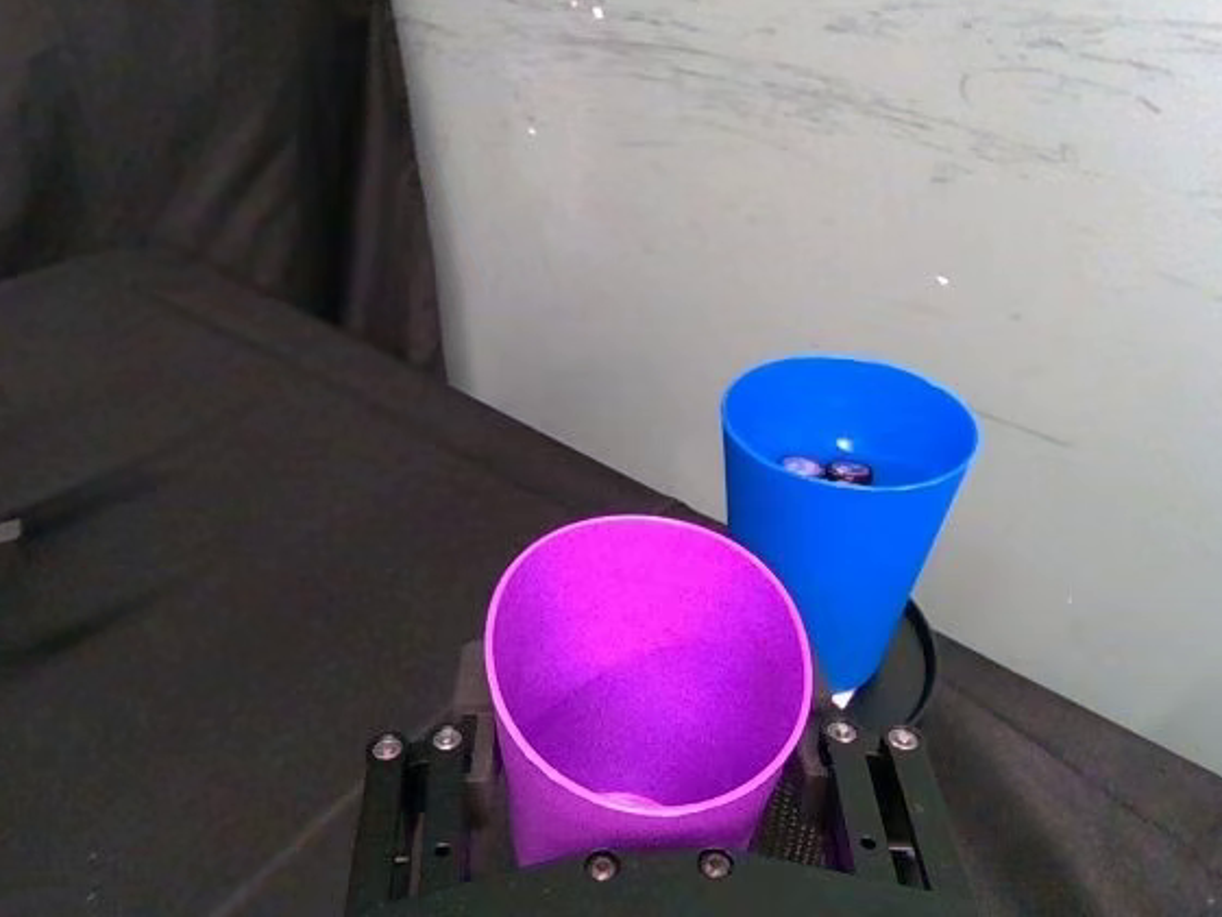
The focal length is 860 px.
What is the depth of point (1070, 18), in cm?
47.5
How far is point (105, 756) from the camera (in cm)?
33.7
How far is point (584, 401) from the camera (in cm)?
92.7
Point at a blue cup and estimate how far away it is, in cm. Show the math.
Pixel: (848, 547)
Edges: (727, 466), (926, 555)
Apparent size = sqrt((926 - 727)^2 + (555 - 466)^2) = 218 px
Physical size ≈ 5.3 cm
Depth = focal length * physical size / apparent size = 860 * 5.3 / 218 = 20.9 cm
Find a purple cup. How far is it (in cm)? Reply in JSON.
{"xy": [674, 613], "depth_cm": 16.6}
